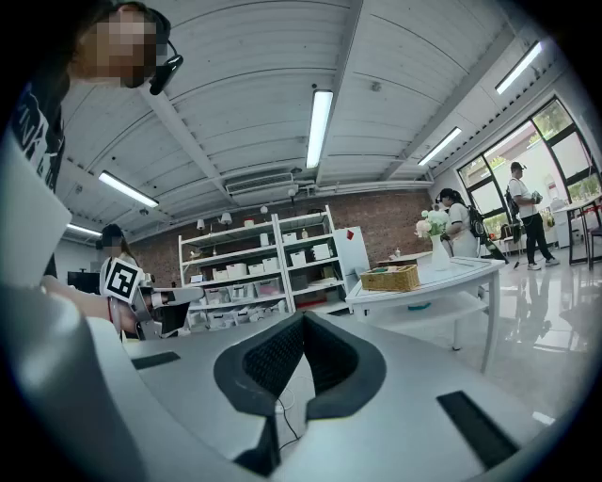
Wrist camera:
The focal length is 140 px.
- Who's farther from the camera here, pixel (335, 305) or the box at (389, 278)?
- Pixel (335, 305).
